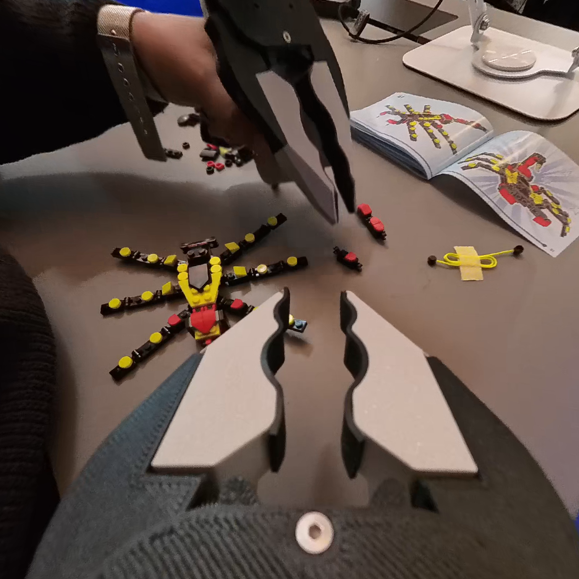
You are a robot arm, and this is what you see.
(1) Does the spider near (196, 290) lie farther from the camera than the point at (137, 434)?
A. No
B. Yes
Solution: B
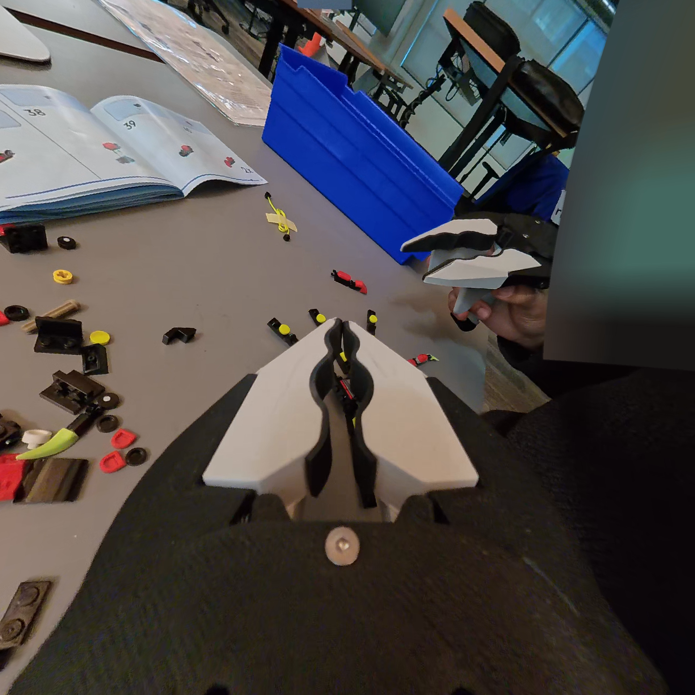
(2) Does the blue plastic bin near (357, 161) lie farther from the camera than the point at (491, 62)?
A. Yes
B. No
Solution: B
